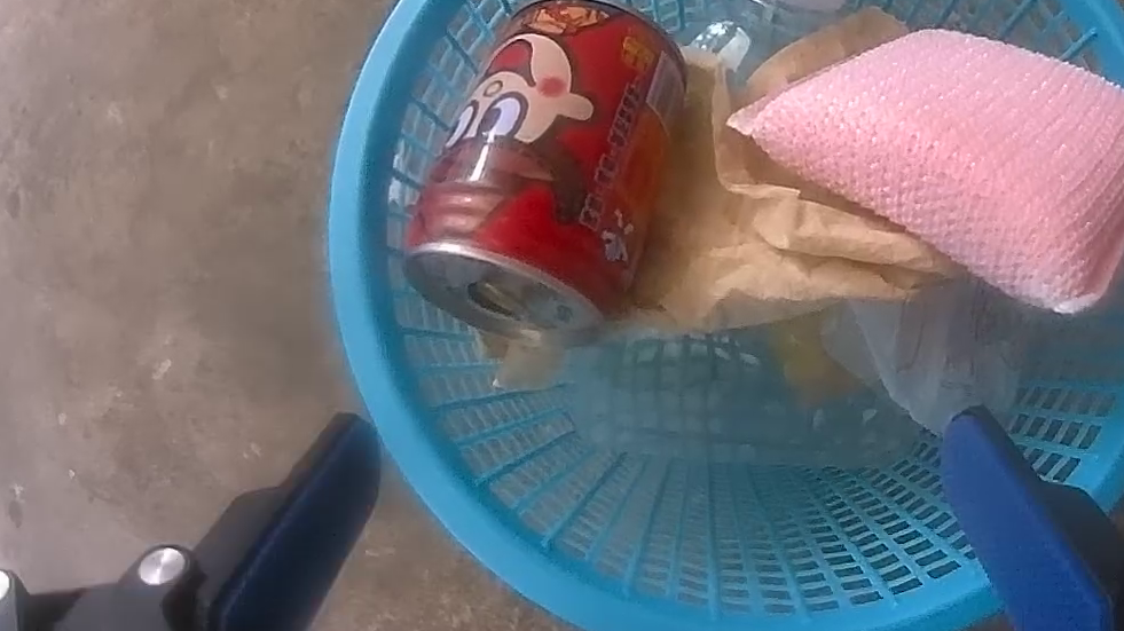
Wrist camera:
Question: If I flick the pink sponge sideways toward whichever left-or-right border of the image is closest, does it go left or right?
Answer: right

Question: With the gripper at the image centre, which of its sides is less likely to bump the pink sponge, left or right?
Answer: left

